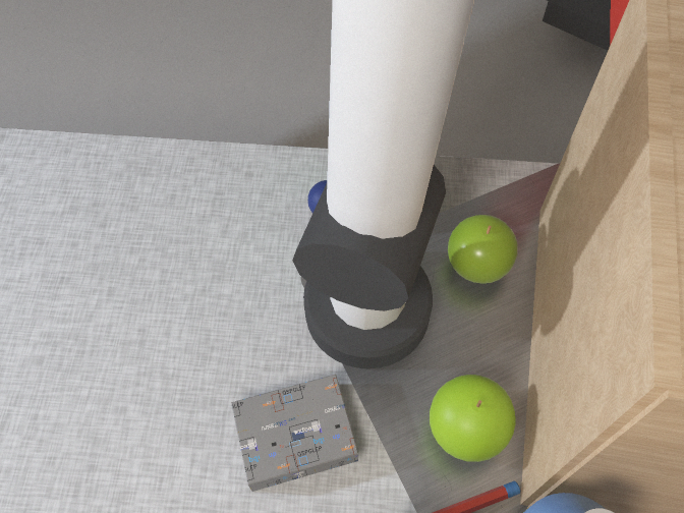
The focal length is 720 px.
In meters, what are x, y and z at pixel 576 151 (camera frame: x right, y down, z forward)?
(0.188, -0.085, 0.571)

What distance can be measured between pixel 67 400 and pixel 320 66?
129.6cm

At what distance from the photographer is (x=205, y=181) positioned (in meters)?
0.725

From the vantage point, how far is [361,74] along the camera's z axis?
1.125ft

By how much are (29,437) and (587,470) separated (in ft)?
1.454

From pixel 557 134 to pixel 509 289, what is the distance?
1.091m

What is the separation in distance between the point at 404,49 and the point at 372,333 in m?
0.326

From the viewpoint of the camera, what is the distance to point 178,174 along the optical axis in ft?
2.394

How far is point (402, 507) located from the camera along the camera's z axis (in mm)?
570

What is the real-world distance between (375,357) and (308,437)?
0.085 meters

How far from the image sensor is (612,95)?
18.94 inches

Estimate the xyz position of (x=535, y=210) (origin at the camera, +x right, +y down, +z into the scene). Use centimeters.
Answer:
(19.2, -4.6, 70.4)

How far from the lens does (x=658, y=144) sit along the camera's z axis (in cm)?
38.0

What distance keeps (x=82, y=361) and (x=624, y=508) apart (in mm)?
455

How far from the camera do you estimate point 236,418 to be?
579mm

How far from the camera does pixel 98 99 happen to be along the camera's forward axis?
1714mm

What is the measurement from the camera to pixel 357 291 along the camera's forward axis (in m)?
0.513

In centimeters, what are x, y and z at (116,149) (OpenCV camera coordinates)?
(-23.2, -11.1, 74.6)
